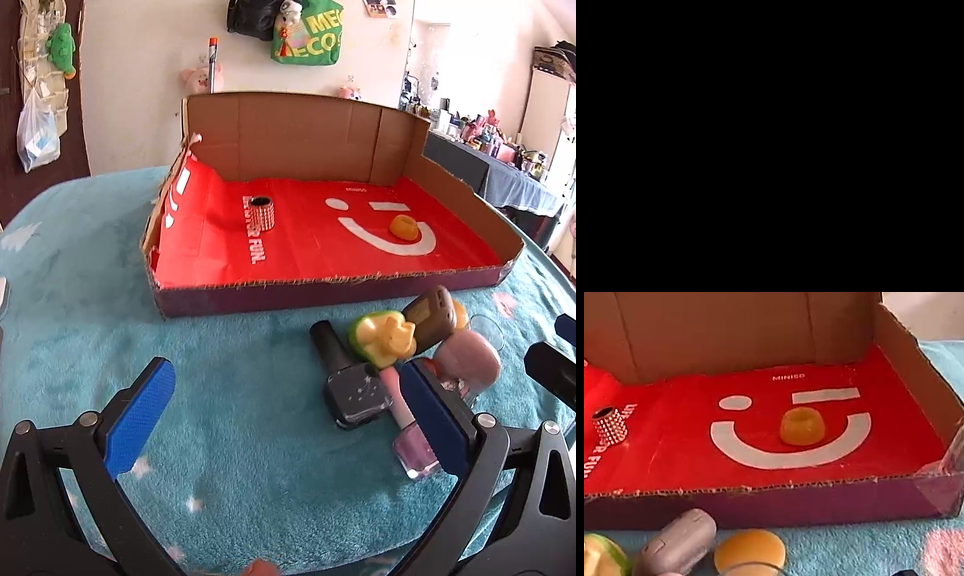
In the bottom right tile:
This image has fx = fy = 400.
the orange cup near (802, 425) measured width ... 3.6 cm
